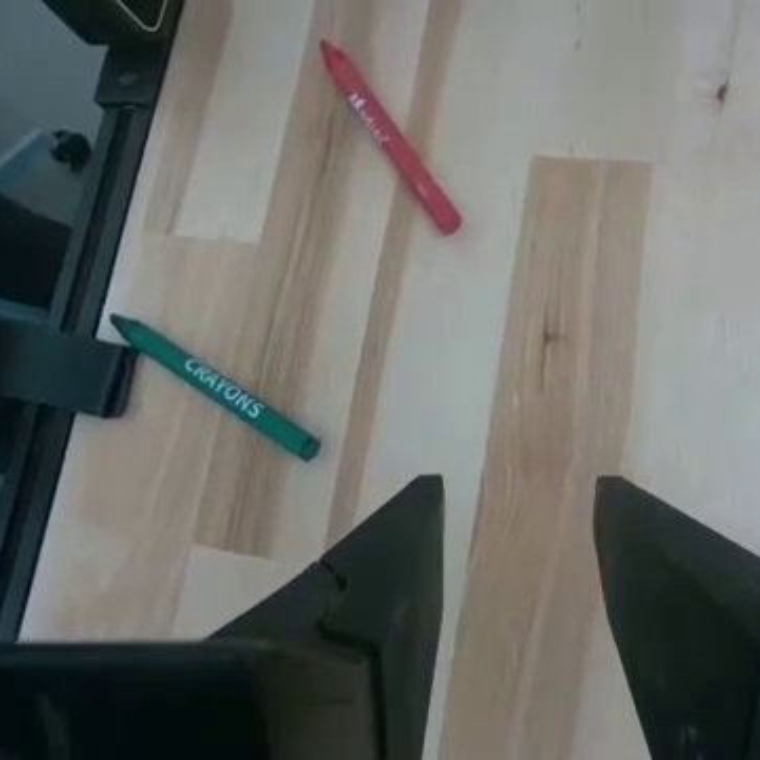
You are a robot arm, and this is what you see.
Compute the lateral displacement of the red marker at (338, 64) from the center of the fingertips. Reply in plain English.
The sideways correction needed to align the end effector with the red marker is 5.1cm left.
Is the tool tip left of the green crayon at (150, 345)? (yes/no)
no
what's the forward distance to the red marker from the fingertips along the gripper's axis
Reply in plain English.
The approach depth from the fingertips to the red marker is about 16.4cm.
